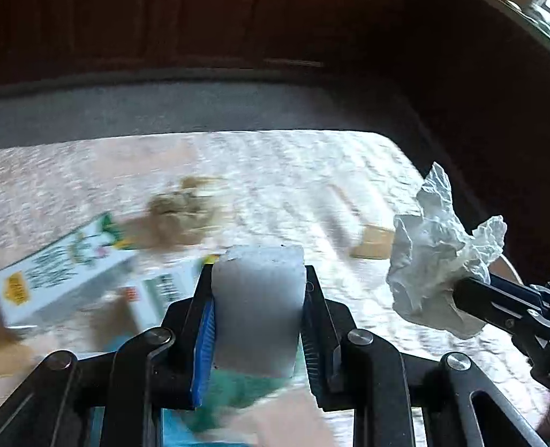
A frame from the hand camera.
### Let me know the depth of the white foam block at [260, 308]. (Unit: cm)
About 9.9 cm.

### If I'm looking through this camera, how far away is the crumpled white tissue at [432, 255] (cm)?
About 15.6 cm.

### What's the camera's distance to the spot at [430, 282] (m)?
About 0.157 m.

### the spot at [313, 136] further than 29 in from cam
No.

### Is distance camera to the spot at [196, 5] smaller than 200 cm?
Yes.

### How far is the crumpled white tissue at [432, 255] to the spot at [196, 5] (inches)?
About 46.9 in.

